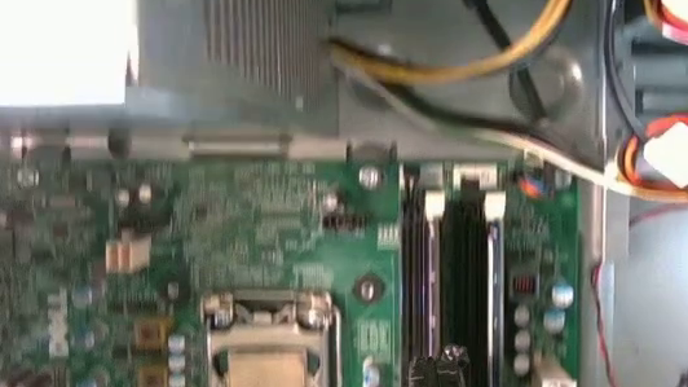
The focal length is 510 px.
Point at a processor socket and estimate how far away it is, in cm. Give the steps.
Location: (265, 378)
Opposite edges: (209, 375), (341, 368)
Size in the image = √((341 − 209)² + (375 − 368)²) = 132 px
Physical size ≈ 5.1 cm
Distance from the camera = focal length × physical size / size in the image = 510 × 5.1 / 132 = 19.7 cm
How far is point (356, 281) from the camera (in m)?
0.199
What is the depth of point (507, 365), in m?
0.189
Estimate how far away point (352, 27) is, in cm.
20.6
